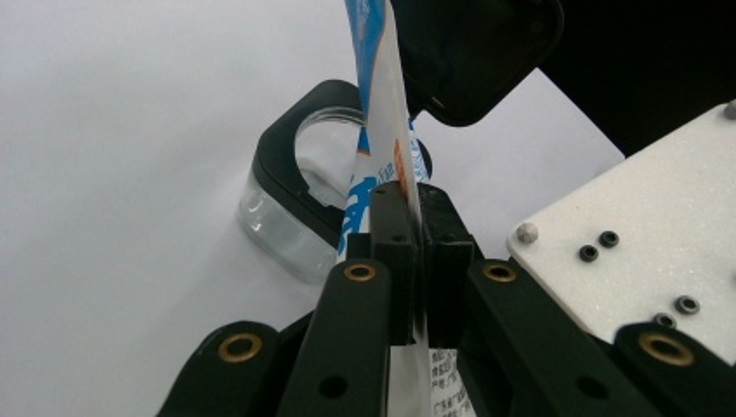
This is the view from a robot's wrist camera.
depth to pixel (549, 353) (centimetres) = 5.4
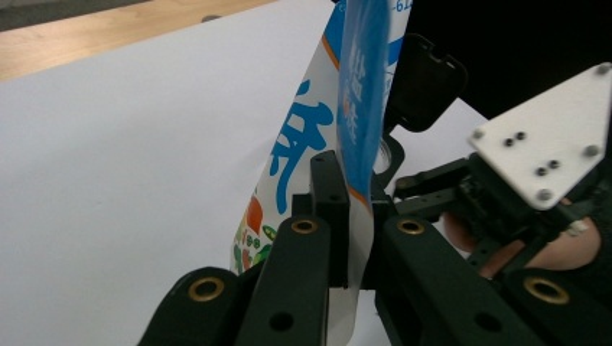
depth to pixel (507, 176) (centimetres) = 16.8
